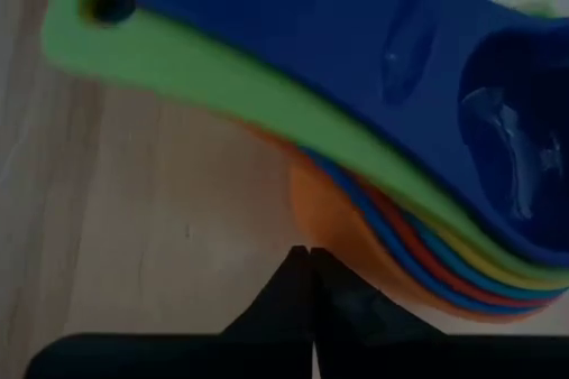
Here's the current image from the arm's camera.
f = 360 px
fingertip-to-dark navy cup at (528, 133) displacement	50mm right, 42mm up and 8mm back
